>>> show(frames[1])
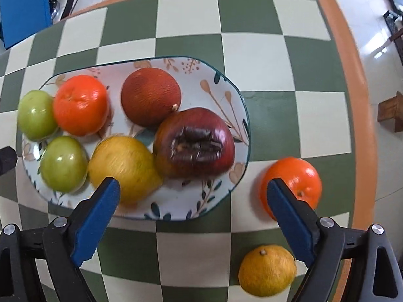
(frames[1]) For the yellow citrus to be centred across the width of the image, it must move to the right.
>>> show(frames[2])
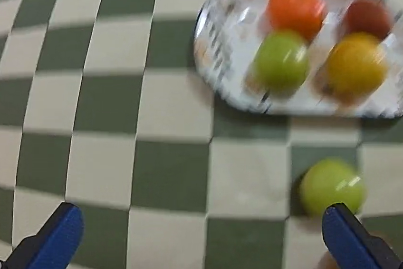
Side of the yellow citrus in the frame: right.
